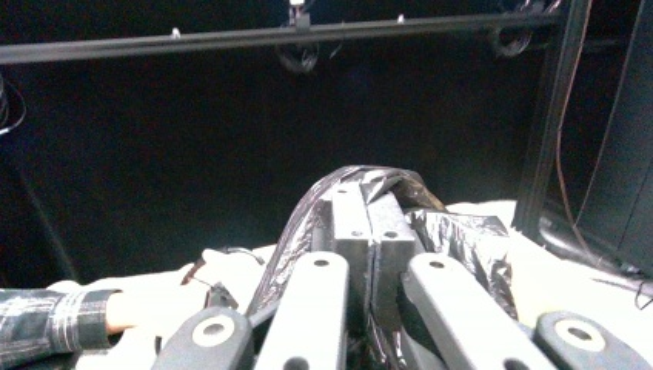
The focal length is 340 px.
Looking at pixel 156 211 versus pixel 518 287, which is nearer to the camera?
pixel 518 287

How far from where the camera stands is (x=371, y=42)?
114.0 cm

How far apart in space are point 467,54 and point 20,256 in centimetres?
176.2

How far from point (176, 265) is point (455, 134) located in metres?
1.241

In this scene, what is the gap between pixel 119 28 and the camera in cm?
94.5

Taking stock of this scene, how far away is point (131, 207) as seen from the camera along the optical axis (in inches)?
46.13

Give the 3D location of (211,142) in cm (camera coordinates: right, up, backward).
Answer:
(-39.0, 14.4, -114.1)

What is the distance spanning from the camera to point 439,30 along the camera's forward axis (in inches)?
43.52

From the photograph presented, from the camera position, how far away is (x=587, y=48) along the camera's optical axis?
4.024ft

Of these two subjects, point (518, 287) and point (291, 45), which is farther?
point (291, 45)

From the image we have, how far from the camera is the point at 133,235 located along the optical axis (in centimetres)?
121.5

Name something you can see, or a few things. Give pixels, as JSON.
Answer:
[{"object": "glossy black film", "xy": [462, 238]}]

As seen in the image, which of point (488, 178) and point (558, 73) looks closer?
point (558, 73)

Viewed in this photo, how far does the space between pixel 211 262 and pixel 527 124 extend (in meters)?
1.538

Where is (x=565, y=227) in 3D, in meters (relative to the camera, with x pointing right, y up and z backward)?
(1.097, -0.194, -1.520)

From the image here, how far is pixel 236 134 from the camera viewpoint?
1.151 m

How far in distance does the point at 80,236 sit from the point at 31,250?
16.0 cm

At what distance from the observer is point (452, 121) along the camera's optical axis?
1.360m
